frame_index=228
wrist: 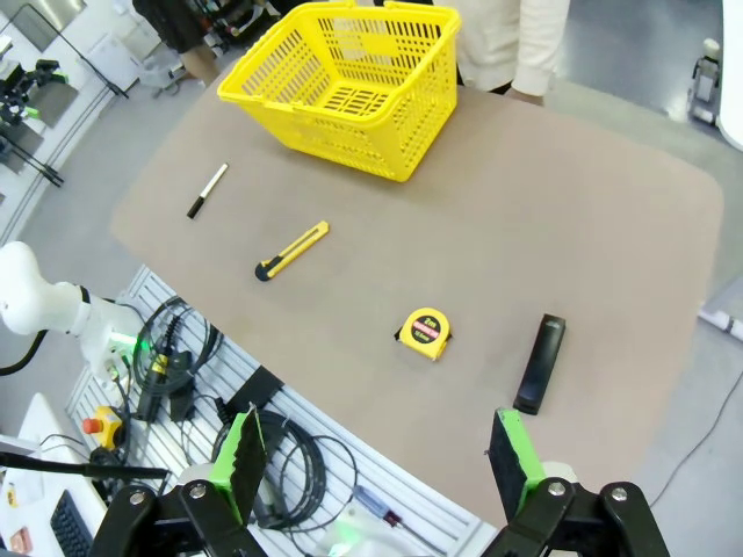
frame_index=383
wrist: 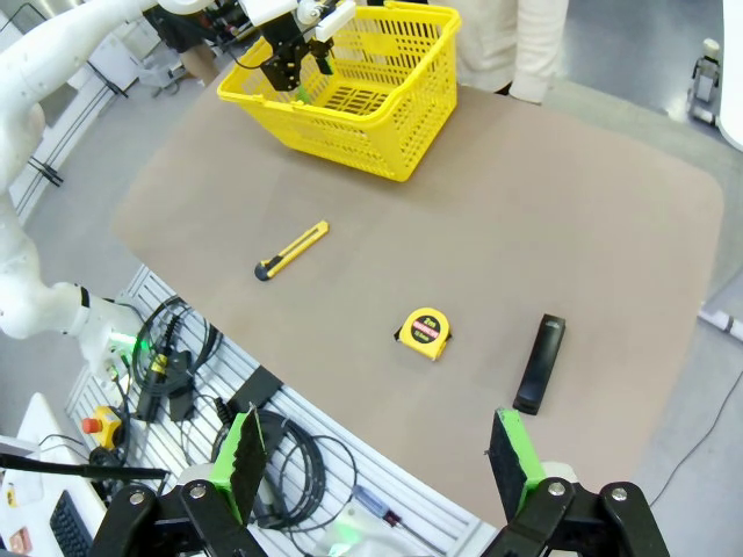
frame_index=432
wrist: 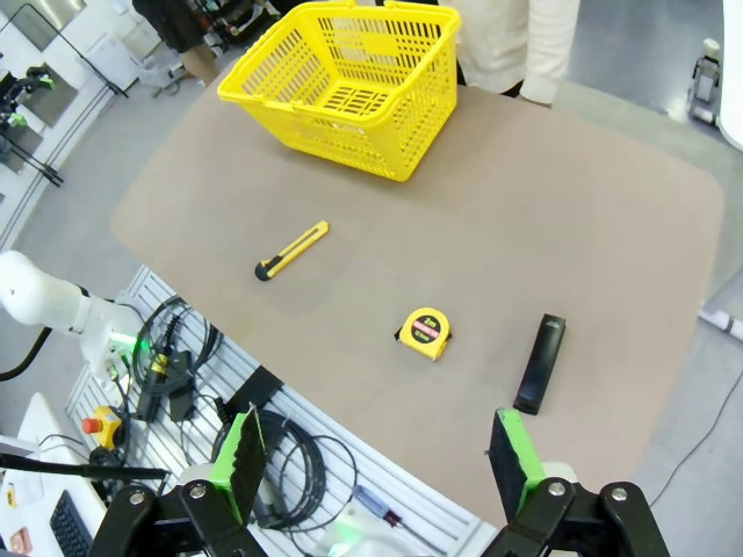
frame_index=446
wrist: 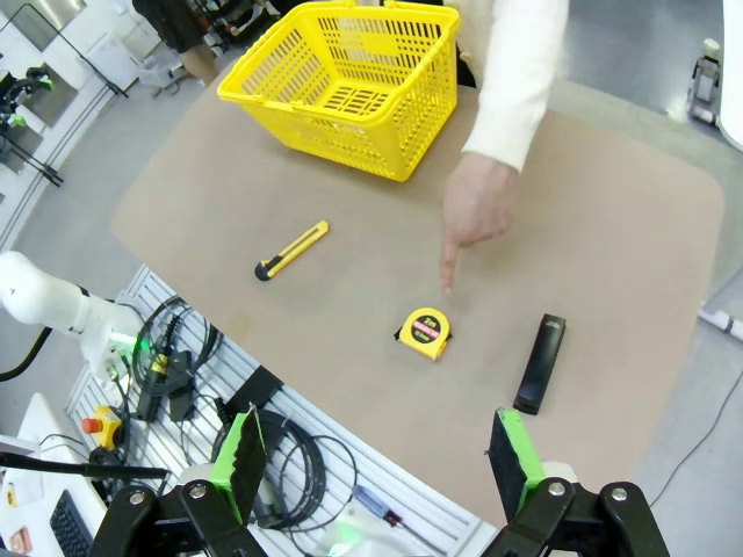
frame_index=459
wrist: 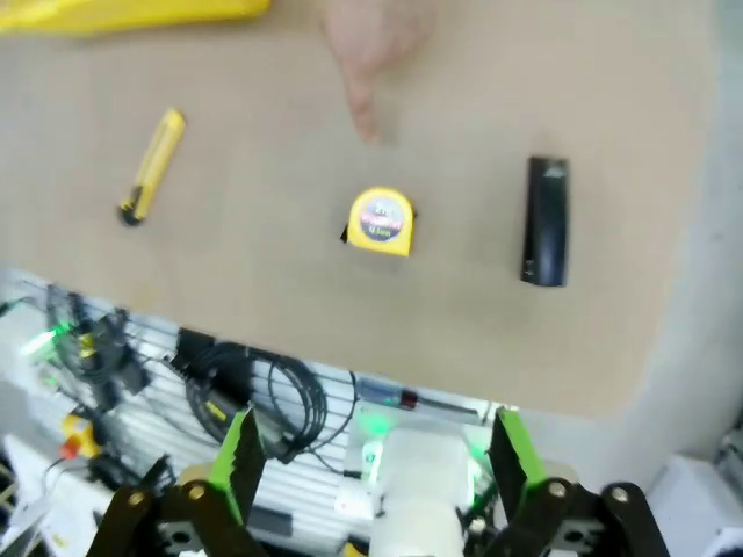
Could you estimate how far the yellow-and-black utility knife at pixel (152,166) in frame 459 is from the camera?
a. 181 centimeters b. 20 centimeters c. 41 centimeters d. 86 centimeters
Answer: c
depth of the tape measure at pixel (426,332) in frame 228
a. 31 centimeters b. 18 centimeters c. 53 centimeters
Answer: c
